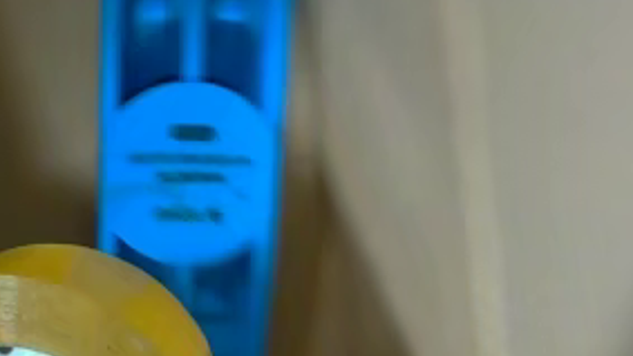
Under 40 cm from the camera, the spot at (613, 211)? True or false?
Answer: True.
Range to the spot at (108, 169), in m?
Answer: In camera coordinates, the spot at (108, 169) has a depth of 0.199 m.
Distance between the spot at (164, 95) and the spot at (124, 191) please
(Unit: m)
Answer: In the real scene, the spot at (164, 95) and the spot at (124, 191) are separated by 0.030 m, point to point.
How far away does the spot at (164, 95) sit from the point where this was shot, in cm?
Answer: The distance from the camera to the spot at (164, 95) is 19.8 cm.
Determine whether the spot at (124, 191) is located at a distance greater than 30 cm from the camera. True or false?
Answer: False.
